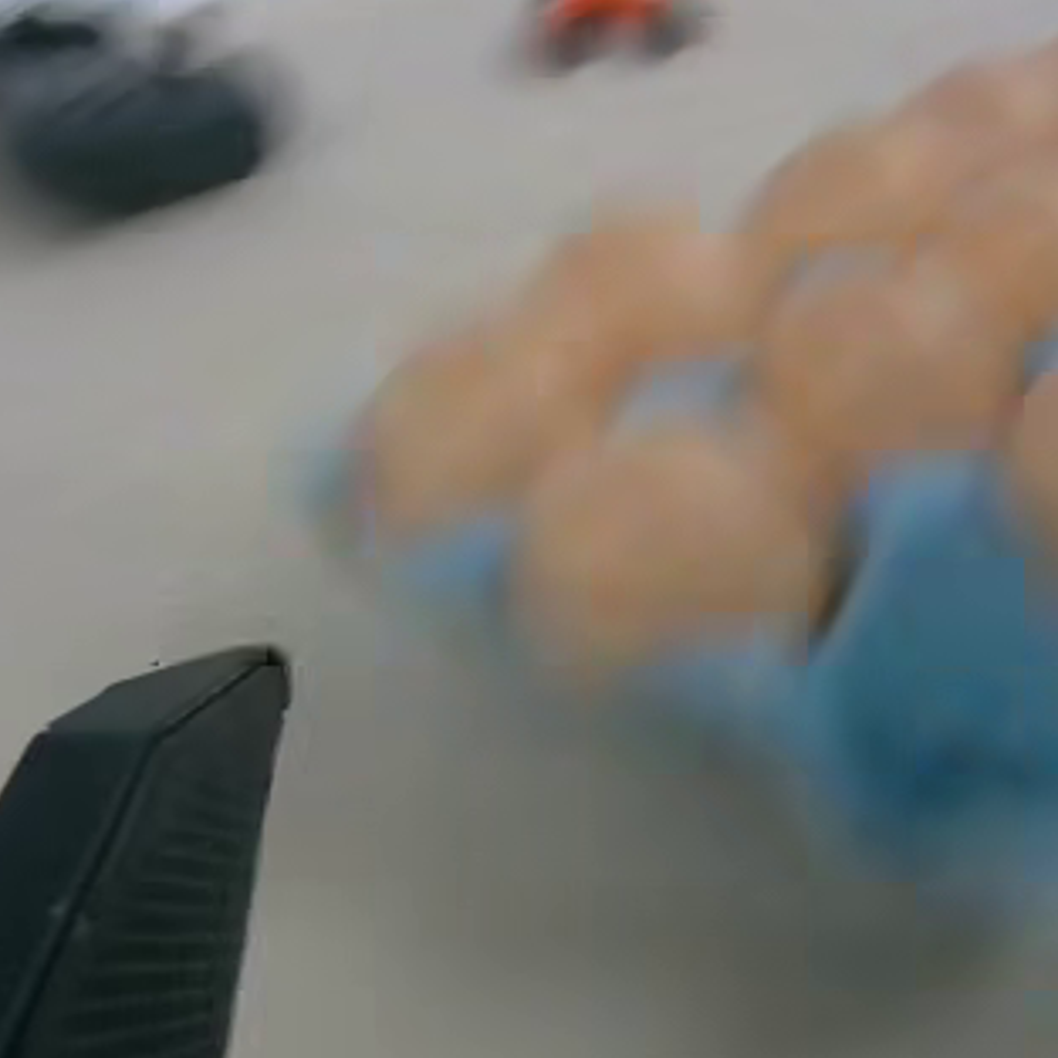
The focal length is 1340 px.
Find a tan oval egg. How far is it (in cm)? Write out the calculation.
Pixel: (670, 535)
Endpoints: (514, 567), (812, 522)
Apparent span = √((812 − 514)² + (567 − 522)²) = 301 px
Actual span ≈ 3.9 cm
Depth = focal length × actual span ÷ apparent span = 1340 × 3.9 ÷ 301 = 17.4 cm
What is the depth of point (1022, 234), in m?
0.21
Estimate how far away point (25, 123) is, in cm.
41.6
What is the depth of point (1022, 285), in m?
0.21
